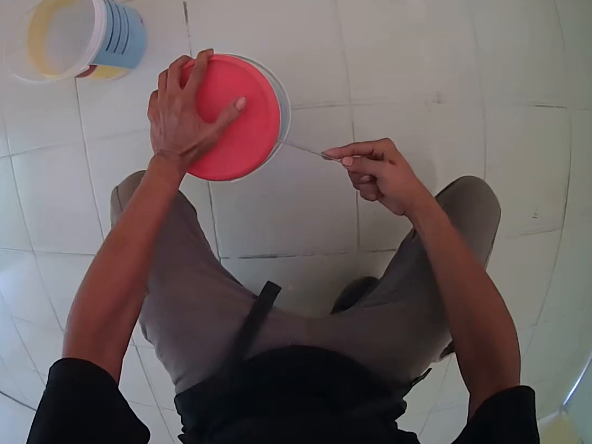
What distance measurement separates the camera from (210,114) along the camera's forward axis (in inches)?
16.94

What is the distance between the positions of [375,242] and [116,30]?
66.3 centimetres

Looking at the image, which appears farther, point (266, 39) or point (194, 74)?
point (266, 39)

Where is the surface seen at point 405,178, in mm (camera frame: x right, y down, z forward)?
(149, -54, 425)

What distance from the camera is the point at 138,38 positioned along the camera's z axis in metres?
0.52

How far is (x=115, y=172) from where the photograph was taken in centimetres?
66.3

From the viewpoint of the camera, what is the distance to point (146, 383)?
892 millimetres

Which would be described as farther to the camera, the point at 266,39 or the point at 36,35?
the point at 266,39

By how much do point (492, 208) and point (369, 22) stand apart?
0.41 m

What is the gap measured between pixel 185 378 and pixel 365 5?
2.410ft

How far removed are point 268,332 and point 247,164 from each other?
23.8cm

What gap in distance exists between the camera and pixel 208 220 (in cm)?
70.0

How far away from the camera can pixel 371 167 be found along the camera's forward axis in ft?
1.44

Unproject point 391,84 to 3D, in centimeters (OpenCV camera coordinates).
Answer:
(19.6, -25.9, 59.0)

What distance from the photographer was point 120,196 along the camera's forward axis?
1.474 feet

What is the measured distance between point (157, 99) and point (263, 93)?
0.15m

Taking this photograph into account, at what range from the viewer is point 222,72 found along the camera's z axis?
0.42 meters

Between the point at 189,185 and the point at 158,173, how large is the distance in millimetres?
300

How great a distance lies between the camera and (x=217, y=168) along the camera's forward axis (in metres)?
0.45

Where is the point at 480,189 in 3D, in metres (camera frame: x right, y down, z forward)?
(0.307, -0.044, 0.481)
